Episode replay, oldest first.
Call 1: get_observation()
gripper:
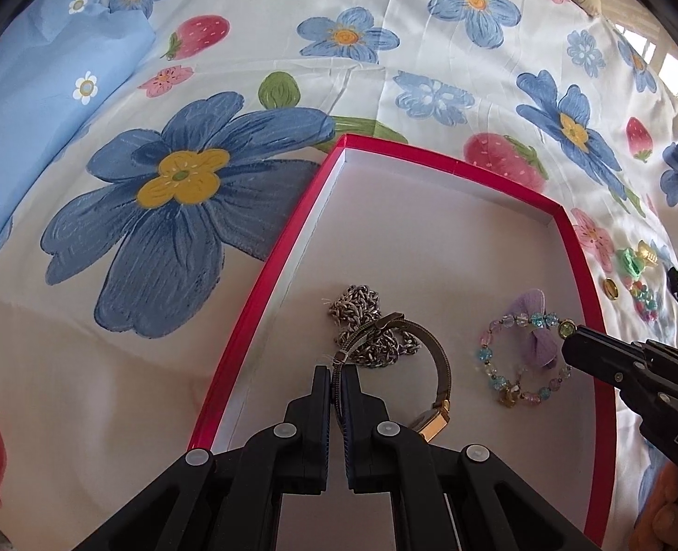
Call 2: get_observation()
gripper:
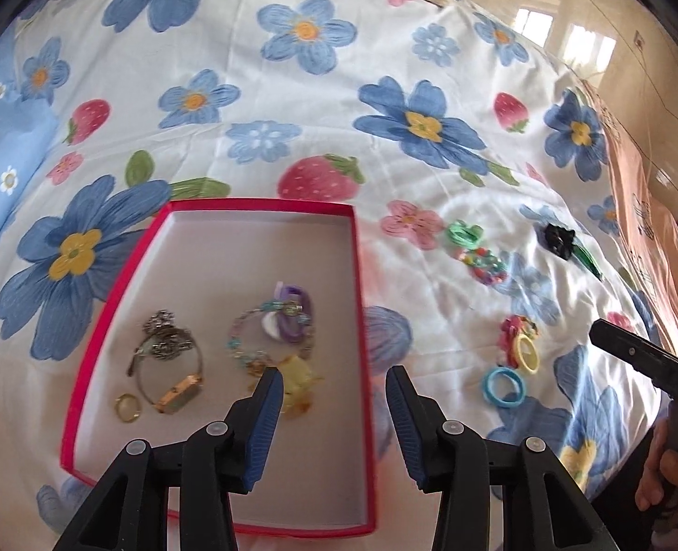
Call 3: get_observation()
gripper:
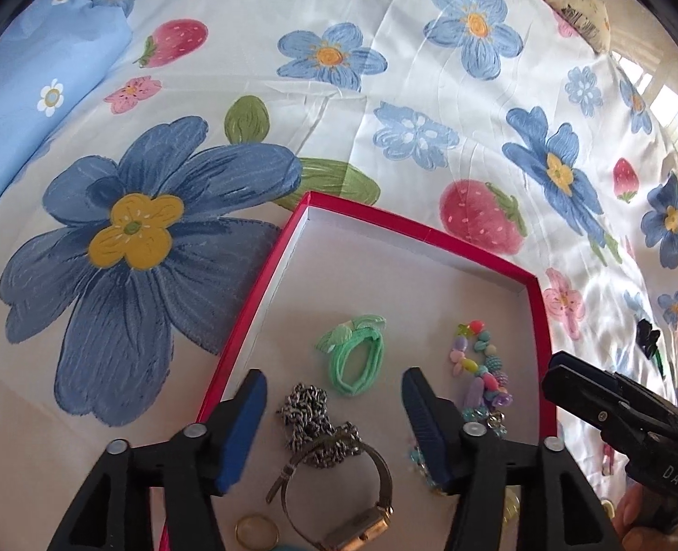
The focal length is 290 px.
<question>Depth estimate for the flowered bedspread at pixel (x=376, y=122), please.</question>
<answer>Approx. 29.5 centimeters.</answer>
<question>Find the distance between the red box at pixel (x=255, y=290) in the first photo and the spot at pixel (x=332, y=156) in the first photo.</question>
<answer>Approx. 12.3 centimeters.</answer>
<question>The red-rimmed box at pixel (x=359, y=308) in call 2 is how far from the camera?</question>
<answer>Approx. 21.5 centimeters.</answer>
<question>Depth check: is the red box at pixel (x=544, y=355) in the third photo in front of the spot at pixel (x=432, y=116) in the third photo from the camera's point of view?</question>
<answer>Yes.</answer>
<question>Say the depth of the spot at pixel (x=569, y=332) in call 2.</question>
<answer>Approx. 25.2 centimeters.</answer>
